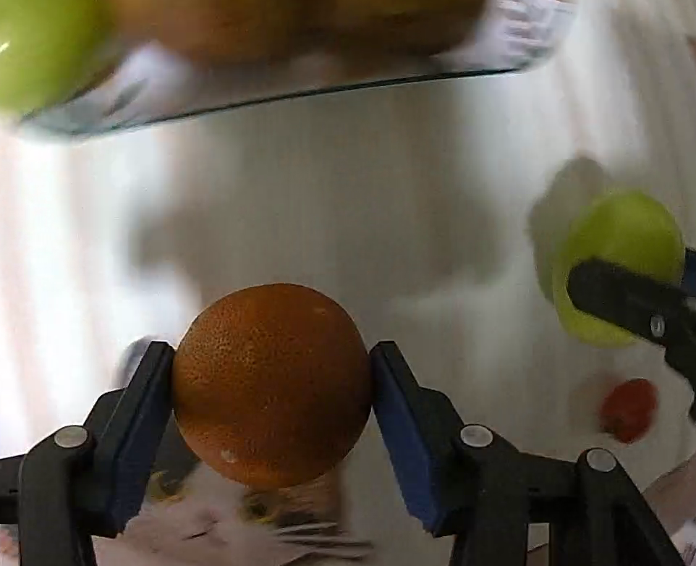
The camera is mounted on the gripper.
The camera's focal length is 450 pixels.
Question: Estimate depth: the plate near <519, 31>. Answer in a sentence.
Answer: Looking through the camera, the plate near <519, 31> is about 15.3 centimetres away.

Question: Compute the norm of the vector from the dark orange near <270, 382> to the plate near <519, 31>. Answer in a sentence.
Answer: The Euclidean distance from the dark orange near <270, 382> to the plate near <519, 31> measures 16.3 centimetres.

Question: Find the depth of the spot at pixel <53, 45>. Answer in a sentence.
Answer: Measured from the camera, the spot at pixel <53, 45> is 9.6 centimetres away.

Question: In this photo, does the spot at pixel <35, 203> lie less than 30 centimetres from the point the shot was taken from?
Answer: Yes.

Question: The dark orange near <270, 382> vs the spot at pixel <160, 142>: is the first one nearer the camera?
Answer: Yes.

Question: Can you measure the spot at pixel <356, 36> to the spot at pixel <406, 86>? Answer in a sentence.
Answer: The real-world distance between the spot at pixel <356, 36> and the spot at pixel <406, 86> is approximately 5.2 centimetres.

